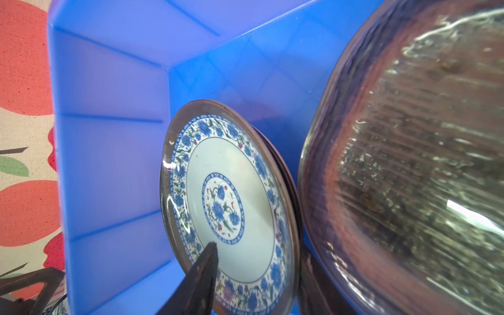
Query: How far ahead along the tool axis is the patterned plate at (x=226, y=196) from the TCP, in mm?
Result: Something like 44mm.
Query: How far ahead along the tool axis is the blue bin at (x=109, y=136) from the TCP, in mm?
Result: Something like 93mm.
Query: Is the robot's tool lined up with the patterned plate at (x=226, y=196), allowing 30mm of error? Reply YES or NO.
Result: YES
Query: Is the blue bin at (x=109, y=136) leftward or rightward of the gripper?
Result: Left, I think.
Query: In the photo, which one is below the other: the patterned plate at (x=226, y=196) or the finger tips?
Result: In the photo, the finger tips are below the patterned plate at (x=226, y=196).
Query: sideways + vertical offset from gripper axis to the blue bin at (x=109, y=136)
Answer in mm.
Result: Go 135mm left and 24mm up.
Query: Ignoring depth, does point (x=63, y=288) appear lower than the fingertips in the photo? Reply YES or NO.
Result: YES.
